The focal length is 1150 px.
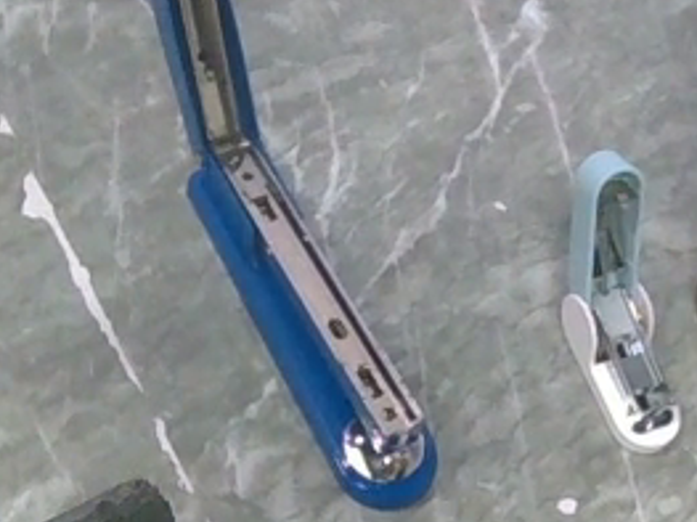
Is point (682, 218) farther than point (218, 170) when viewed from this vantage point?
Yes

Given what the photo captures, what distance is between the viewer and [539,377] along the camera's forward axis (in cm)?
43.5

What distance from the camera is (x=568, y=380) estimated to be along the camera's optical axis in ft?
1.43

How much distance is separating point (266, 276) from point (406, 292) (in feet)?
0.18

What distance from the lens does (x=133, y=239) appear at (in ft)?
1.48

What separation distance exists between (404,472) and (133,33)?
223mm

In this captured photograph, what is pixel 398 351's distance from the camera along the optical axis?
435 mm

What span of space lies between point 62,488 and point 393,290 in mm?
141

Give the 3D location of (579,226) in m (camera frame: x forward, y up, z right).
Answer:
(0.417, 0.013, 0.086)

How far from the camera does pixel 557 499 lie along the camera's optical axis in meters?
0.41

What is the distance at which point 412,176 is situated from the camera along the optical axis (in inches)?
18.82

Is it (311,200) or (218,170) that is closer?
(218,170)

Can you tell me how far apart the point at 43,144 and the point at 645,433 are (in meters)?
0.26

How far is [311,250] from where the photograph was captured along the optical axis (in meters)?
0.42

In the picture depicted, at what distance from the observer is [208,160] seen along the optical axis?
44.2 centimetres

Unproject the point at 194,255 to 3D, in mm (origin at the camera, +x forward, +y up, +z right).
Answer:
(449, 1, -56)

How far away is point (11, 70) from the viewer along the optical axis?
486 millimetres

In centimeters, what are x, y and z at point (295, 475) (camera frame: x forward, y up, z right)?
(40.6, -7.6, -1.8)

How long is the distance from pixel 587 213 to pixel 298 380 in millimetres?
120

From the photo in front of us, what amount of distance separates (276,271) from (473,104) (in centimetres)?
13.4
